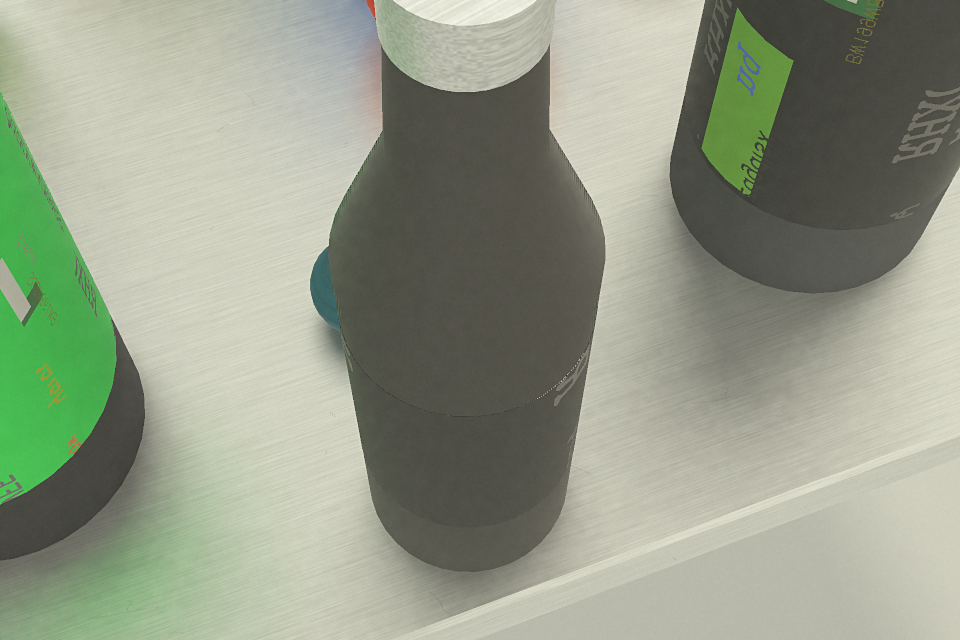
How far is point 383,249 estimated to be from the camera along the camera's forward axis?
279 millimetres

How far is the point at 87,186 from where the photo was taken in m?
0.476

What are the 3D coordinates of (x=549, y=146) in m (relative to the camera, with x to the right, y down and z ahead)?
(0.013, -0.033, 0.269)

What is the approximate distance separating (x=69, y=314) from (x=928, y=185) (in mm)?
243

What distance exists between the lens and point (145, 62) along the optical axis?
49.9 cm

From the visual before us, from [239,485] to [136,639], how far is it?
0.175 ft

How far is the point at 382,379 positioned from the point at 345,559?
12.2 cm

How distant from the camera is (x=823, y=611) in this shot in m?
1.198

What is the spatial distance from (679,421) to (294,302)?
0.128 m

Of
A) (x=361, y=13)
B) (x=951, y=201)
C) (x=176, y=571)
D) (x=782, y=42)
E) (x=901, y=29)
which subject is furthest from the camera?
(x=361, y=13)

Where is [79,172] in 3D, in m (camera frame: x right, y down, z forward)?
(-0.135, -0.050, 0.478)

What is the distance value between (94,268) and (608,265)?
0.549 ft

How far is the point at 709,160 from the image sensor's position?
0.430 m

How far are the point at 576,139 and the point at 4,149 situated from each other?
0.226 m

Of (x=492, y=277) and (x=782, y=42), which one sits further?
(x=782, y=42)

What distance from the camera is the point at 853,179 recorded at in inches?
15.68

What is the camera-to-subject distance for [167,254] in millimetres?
464

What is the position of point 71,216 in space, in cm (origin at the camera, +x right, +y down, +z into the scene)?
(-13.6, -3.4, 47.0)

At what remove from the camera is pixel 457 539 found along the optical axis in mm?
389

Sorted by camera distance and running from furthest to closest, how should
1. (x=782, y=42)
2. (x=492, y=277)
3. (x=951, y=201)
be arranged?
(x=951, y=201), (x=782, y=42), (x=492, y=277)

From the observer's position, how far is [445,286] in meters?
0.277

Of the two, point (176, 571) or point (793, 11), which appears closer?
point (793, 11)

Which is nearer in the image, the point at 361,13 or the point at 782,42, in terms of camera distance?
the point at 782,42
